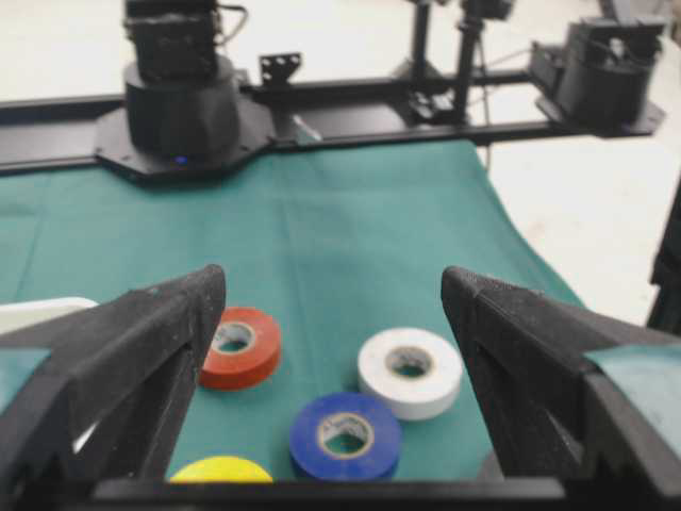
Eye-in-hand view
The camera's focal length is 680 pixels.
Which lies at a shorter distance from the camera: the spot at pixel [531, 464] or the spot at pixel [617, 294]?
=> The spot at pixel [531, 464] sits closer.
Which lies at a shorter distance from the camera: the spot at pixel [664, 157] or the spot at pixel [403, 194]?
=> The spot at pixel [403, 194] sits closer.
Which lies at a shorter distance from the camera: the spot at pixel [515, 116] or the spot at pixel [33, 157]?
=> The spot at pixel [33, 157] sits closer.
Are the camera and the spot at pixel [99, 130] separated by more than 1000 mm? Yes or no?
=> No
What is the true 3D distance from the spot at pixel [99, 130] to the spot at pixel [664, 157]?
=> Just about 2370 mm.
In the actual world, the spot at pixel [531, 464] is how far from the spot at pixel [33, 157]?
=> Close to 784 mm.
